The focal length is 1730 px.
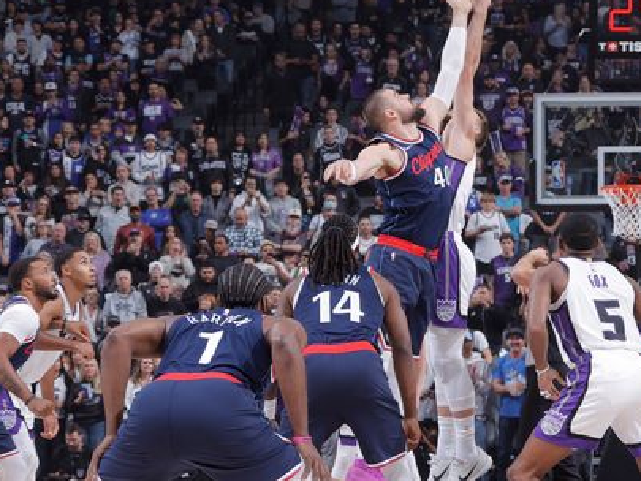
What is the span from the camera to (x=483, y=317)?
60.7 feet

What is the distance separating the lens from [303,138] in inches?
909

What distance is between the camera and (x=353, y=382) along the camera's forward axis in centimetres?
844

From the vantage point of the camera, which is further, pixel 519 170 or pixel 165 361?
pixel 519 170

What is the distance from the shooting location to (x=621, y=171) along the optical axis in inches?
674

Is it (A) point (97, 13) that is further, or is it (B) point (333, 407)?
(A) point (97, 13)

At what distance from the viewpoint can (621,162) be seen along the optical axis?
17.2 metres

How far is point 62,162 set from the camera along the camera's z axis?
22284mm

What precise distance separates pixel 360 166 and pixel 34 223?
43.0 feet

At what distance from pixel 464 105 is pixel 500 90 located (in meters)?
12.6

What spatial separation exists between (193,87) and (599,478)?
37.9 feet

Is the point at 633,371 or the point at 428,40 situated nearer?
the point at 633,371

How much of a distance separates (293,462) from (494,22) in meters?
18.0

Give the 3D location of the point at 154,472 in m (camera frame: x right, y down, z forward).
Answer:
(-0.69, 0.96, 7.23)

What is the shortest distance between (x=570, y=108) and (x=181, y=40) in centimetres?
918

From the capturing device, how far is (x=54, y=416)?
10.1m

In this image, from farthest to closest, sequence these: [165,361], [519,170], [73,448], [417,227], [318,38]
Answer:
[318,38] → [519,170] → [73,448] → [417,227] → [165,361]

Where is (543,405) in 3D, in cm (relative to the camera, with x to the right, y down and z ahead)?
(133, 98, 1022)

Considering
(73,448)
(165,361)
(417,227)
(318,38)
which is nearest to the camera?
(165,361)

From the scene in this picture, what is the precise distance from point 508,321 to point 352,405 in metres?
10.2

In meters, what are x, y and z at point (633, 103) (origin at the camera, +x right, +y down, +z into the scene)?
(3.10, -1.36, 16.95)

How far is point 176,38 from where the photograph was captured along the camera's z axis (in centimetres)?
2510

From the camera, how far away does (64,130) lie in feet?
74.8
